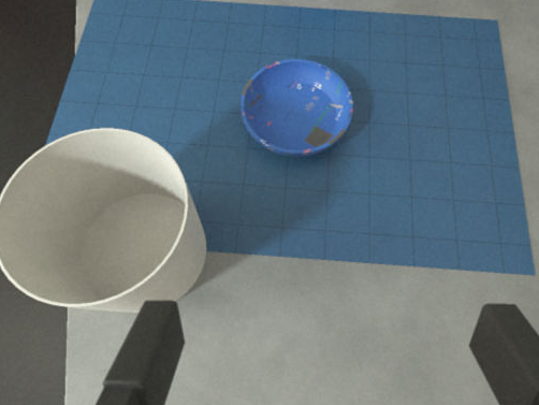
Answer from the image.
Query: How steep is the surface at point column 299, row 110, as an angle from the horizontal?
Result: Approximately 0 deg.
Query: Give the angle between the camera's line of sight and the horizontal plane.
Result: Approximately 67 deg.
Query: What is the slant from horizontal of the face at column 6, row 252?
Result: Approximately 87 deg.
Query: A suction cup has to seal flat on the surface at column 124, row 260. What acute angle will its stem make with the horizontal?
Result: Approximately 90 deg.
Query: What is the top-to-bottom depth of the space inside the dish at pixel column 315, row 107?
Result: Approximately 1.7 cm.
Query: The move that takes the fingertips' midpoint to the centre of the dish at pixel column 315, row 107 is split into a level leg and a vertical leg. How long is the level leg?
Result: Approximately 20.3 cm.
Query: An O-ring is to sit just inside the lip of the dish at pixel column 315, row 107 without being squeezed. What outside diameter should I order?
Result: Approximately 9.4 cm.
